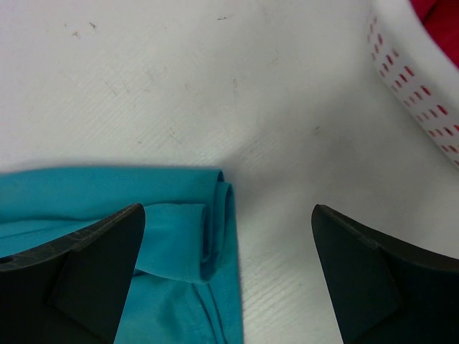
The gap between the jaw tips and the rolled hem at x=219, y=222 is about five centimetres.
